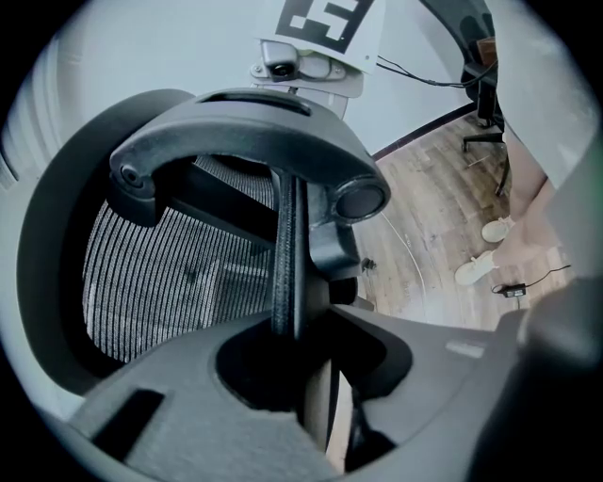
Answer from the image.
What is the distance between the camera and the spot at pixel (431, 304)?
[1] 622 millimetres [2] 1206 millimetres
[1] 622 millimetres

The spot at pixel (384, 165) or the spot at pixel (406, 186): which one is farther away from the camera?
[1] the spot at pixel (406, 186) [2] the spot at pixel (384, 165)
[2] the spot at pixel (384, 165)

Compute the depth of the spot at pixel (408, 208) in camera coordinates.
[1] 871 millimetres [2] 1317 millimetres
[1] 871 millimetres

